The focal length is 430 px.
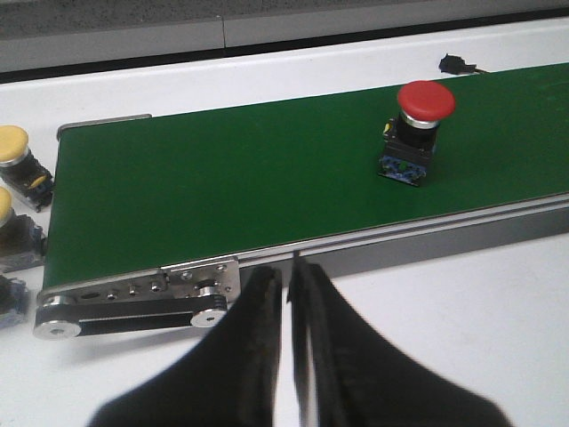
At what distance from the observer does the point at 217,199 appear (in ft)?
1.103

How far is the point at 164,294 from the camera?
0.312 m

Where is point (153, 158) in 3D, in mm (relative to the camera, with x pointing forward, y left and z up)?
(359, 108, 29)

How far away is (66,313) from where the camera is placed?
279mm

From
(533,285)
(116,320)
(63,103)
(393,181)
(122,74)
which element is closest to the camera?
(116,320)

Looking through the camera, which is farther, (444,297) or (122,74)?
(122,74)

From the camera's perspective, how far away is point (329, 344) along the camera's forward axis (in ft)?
0.250

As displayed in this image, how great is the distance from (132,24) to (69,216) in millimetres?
269

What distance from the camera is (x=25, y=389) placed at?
12.44 inches

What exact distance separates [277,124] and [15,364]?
27.7 cm

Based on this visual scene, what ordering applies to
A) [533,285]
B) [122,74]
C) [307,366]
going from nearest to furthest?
[307,366] → [533,285] → [122,74]

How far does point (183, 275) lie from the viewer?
305 millimetres

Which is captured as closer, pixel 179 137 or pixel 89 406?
pixel 89 406

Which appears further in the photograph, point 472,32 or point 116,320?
point 472,32

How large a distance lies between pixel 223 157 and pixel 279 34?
0.261m

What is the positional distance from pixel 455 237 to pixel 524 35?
1.289 feet

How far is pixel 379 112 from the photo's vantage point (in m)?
0.397

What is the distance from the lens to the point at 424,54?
1.859 feet

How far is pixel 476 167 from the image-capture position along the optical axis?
1.177 ft

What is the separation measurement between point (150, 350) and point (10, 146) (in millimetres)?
200

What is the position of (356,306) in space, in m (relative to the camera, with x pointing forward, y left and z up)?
(0.359, -0.059, -0.093)

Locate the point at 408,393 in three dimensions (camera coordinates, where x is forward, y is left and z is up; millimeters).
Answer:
(61, -17, -28)

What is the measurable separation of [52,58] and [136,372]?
0.379 metres
